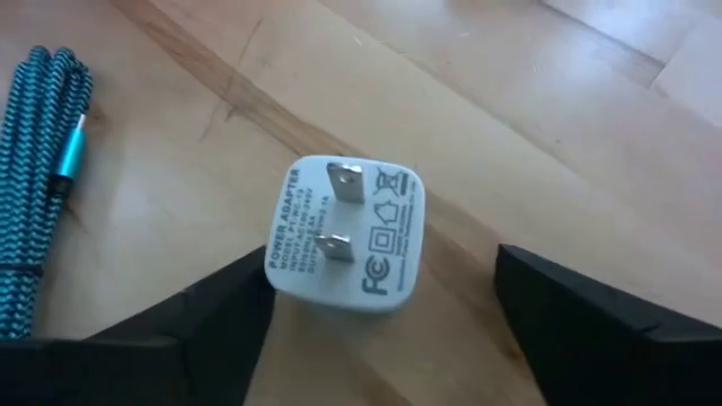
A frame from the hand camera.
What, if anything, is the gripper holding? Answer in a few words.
Nothing, its jaws are open
How far is the white power adapter at [344, 238] located from the point at [279, 131]? [m] Number only.
0.073
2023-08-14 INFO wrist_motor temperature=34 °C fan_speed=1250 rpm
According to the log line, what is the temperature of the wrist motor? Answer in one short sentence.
The wrist motor's temperature is 34 °C.
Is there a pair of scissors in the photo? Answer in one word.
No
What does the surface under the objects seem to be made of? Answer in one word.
Wood
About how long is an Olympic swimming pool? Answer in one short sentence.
An Olympic swimming pool is 50 metres long.
